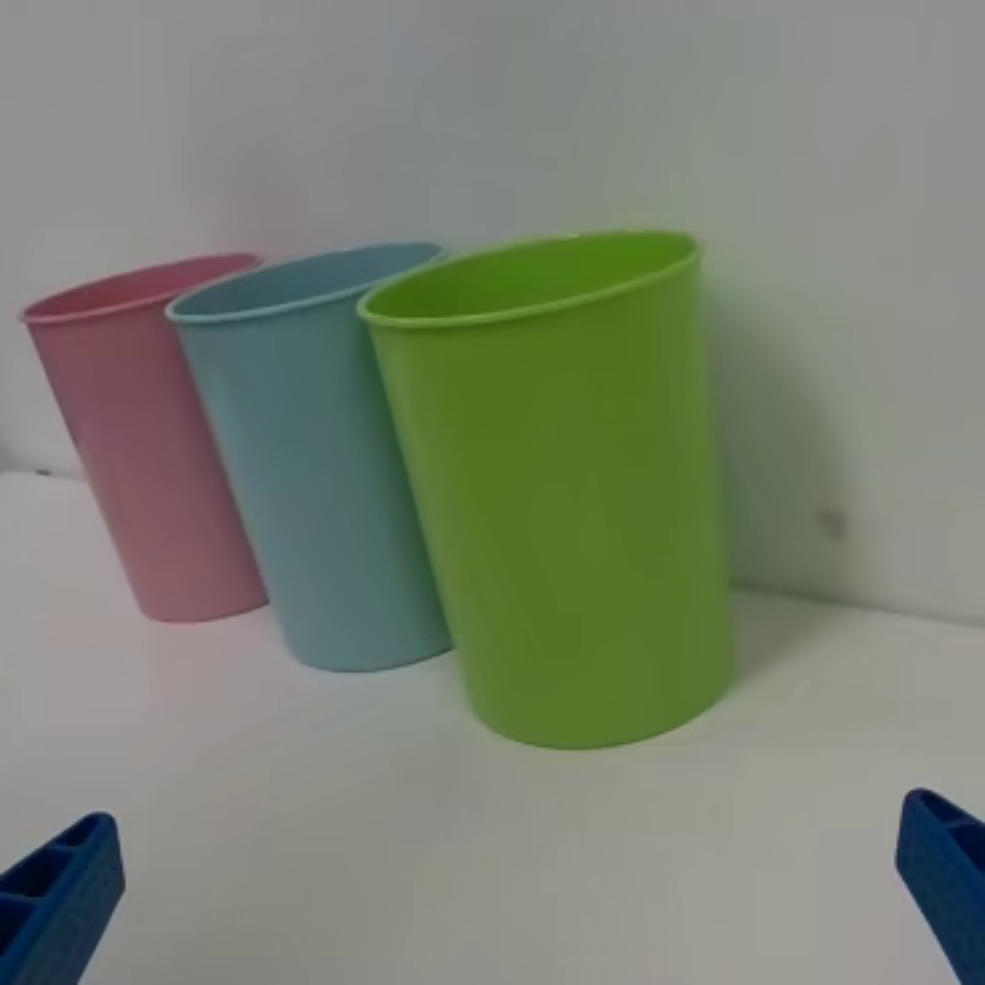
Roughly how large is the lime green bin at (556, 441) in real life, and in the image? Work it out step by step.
Real size ≈ 27.0 cm
Opposite edges: (526, 243), (569, 746)
Size in pixels = √((569 - 526)² + (746 - 243)²) = 505 px
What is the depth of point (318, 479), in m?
0.582
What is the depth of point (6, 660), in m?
0.746
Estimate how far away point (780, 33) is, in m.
0.490
